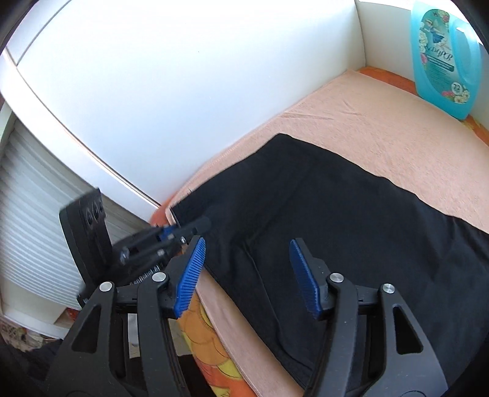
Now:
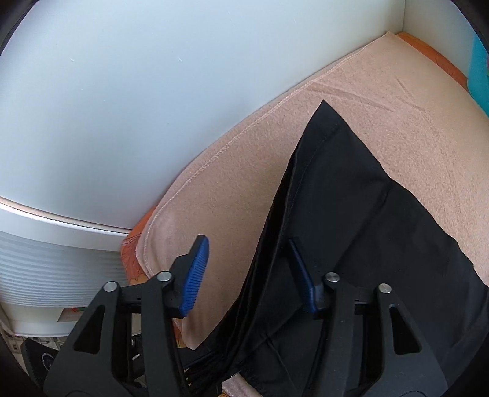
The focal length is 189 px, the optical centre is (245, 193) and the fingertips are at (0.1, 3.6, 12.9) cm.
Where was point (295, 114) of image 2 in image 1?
[272, 130]
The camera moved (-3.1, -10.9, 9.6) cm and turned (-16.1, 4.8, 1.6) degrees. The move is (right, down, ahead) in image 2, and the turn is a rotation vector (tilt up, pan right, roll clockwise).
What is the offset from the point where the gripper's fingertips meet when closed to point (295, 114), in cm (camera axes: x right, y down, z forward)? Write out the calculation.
In image 1: (272, 130)
Lens distortion: small
Corrected for the turn = (272, 130) rotated by (16.1, -4.8, -1.6) degrees = (256, 63)
Disparity in y = 63 - 114 = -51 px
Pixels from centre = 63 - 193 = -130 px
Depth = (focal length * move down - pixels from centre * move ahead) / disparity = (189 * (-10.9) - (-130) * 9.6) / (-51) = (-2060.1 - (-1248)) / (-51) = -812.1 / (-51) = 15.9 cm
Right of the camera ~ 4.7 cm
Down from the camera ~ -7.4 cm
From the fingertips = (right, down, depth) - fingertips = (4.7, -7.4, 15.9) - (0.1, 3.6, 12.9) = (4.6, -11.0, 3.0) cm
If I closed now, would that point be between the fingertips? no
